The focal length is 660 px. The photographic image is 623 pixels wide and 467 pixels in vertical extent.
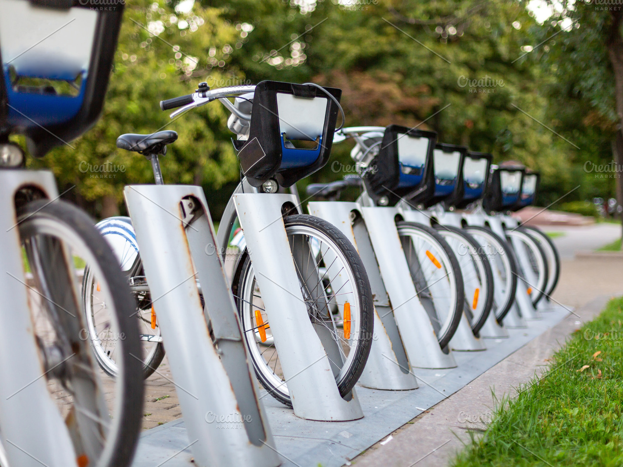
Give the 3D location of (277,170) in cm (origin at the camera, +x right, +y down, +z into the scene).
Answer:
(-14, -27, 277)

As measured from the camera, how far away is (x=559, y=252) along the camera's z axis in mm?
13745

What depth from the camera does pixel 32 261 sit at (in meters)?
1.91

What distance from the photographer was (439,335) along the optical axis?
3894 mm

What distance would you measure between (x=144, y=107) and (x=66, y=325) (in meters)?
14.5

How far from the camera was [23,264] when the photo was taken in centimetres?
190

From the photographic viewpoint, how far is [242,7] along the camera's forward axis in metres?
23.8

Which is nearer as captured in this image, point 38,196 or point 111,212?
point 38,196

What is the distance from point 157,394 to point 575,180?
38434mm

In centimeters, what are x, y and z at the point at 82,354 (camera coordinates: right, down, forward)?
(-62, 33, 180)

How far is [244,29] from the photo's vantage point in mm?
23936

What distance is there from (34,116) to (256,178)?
1.06m

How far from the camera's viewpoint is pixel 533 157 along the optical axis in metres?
25.0

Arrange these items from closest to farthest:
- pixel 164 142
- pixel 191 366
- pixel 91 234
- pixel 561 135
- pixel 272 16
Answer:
pixel 91 234 < pixel 191 366 < pixel 164 142 < pixel 561 135 < pixel 272 16

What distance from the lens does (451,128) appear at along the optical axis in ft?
76.1

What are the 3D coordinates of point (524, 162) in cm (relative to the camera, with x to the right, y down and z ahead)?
(800, -268, 2451)

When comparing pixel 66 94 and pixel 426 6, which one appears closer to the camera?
pixel 66 94

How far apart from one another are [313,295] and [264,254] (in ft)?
1.16

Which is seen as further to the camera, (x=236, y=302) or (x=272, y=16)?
(x=272, y=16)

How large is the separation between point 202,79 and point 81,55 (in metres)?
16.8

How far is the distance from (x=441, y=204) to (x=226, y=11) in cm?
1748

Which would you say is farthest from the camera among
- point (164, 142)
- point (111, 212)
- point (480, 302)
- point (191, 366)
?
point (111, 212)

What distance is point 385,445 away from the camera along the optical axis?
8.06ft
